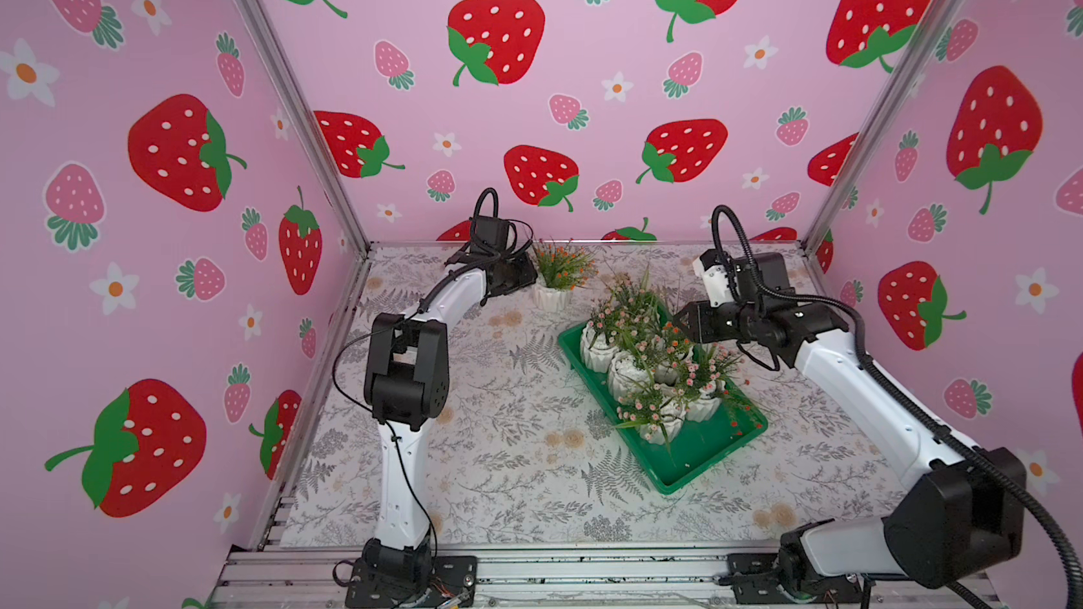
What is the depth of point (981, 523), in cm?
44.5
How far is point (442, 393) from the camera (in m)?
0.622
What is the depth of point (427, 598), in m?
0.734
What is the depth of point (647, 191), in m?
1.149
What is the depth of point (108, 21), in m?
0.576
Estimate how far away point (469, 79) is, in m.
0.938
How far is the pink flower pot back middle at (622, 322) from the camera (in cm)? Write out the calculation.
Endpoints: (593, 368), (650, 277)
Real span ≈ 22.3 cm
Span in pixels = √((650 − 593)² + (368 − 277)²) = 107 px
Focal length ≈ 470 px
Depth = focal length × real span ÷ span in pixels = 470 × 22.3 ÷ 107 = 98.0 cm
